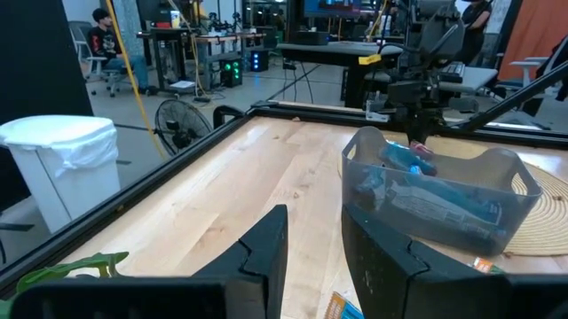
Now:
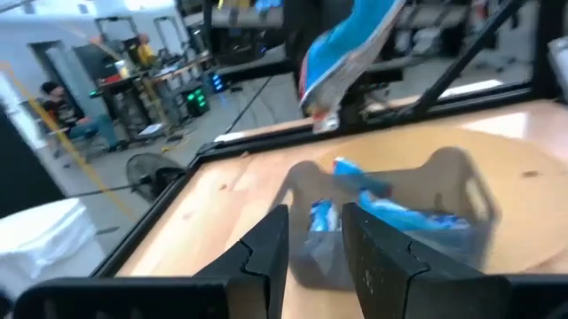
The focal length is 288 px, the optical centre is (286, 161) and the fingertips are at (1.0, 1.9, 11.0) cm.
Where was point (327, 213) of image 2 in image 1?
[381, 173]
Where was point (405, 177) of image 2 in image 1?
[455, 164]
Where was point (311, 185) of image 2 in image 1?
[368, 150]
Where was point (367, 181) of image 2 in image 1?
[418, 161]
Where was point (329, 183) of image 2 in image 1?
[382, 155]
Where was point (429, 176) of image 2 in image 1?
[476, 168]
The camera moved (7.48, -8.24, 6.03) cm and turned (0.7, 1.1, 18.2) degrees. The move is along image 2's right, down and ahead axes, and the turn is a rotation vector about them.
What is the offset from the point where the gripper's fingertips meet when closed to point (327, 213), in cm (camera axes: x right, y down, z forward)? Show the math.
Same point in image 1: (381, 173)
Lens distortion: small
With the camera's turn undone = (381, 173) rotated by (-0.7, -1.1, -18.2) degrees = (375, 147)
Shift in y = 147 - 213 = -66 px
Pixels from centre = 147 - 161 = -14 px
Depth = (focal length · move down - pixels from centre · move ahead) / shift = (288 · (-8.24) - (-14) · 6.03) / (-66) = (-2373.12 - (-84.42)) / (-66) = -2288.7 / (-66) = 34.7 cm
Right of the camera = (x - centre x) · depth / focal length = (327 - 286) · 34.7 / 288 = 4.9 cm
Down from the camera = (y - centre y) · depth / focal length = (213 - 161) · 34.7 / 288 = 6.3 cm
Offset = (right, down, depth) - fingertips = (4.9, 6.3, 34.7) - (1.0, 1.9, 11.0) = (3.9, 4.4, 23.7) cm
Between the fingers? no
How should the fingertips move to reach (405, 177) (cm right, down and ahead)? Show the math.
Same point in image 1: (455, 164)
Lens distortion: small
With the camera's turn undone = (455, 164) rotated by (-0.7, -1.1, -18.2) degrees = (441, 116)
Shift in y = 116 - 177 = -61 px
Pixels from centre = 116 - 161 = -45 px
Depth = (focal length · move down - pixels from centre · move ahead) / shift = (288 · (-8.24) - (-45) · 6.03) / (-61) = (-2373.12 - (-271.35)) / (-61) = -2101.77 / (-61) = 34.5 cm
Right of the camera = (x - centre x) · depth / focal length = (405 - 286) · 34.5 / 288 = 14.3 cm
Down from the camera = (y - centre y) · depth / focal length = (177 - 161) · 34.5 / 288 = 1.9 cm
Offset = (right, down, depth) - fingertips = (14.3, 1.9, 34.5) - (1.0, 1.9, 11.0) = (13.3, 0.0, 23.5) cm
Between the fingers? no
